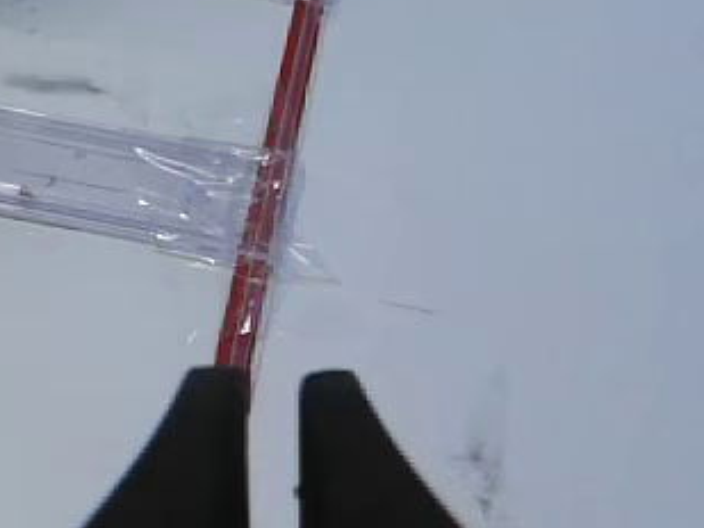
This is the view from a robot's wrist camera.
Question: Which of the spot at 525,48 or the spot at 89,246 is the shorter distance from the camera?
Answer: The nearer one is the spot at 89,246.

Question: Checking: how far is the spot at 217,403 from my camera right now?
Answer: The depth is 11 centimetres.

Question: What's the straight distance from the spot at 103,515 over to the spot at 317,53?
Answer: 30 centimetres

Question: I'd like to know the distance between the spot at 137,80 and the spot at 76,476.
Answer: Looks like 13 centimetres.

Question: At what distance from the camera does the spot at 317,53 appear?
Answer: I'd say 37 centimetres.

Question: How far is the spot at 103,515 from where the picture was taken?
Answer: 9 centimetres.

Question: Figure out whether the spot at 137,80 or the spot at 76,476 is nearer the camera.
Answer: That's the spot at 76,476.

